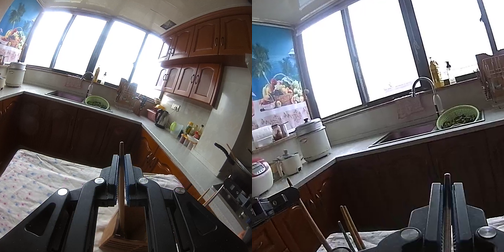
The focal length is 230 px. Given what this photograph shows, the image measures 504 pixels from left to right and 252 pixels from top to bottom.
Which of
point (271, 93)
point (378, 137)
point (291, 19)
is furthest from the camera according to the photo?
point (291, 19)

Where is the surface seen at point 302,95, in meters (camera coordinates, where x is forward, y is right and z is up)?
(2.455, -0.877, 0.331)

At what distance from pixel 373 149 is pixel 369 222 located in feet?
2.044

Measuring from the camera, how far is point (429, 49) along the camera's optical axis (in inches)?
75.83

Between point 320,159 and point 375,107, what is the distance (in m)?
0.687

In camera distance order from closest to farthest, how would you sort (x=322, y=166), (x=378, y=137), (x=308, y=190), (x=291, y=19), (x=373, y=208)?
(x=308, y=190)
(x=322, y=166)
(x=373, y=208)
(x=378, y=137)
(x=291, y=19)

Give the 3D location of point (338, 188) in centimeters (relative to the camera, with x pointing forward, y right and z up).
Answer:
(157.7, -30.4, -43.6)

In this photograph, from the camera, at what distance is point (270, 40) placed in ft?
6.868

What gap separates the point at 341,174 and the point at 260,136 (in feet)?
2.527

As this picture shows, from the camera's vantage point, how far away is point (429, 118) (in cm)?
181.8

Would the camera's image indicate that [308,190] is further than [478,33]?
No

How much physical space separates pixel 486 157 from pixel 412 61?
1.189m

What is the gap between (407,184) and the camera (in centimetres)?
144.7

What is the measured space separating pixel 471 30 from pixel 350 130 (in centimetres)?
148.0

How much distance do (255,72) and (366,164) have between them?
4.601 ft

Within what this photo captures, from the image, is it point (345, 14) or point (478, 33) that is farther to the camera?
point (345, 14)

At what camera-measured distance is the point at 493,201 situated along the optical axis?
1222 mm

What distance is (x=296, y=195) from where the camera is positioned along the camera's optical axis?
0.239 meters

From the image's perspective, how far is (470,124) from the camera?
124.8 centimetres

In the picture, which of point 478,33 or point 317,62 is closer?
point 478,33

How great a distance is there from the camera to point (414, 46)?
196.6 cm

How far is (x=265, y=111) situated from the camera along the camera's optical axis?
1.945 meters

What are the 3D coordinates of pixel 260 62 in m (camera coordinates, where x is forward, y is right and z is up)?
(1.947, -1.208, 0.601)
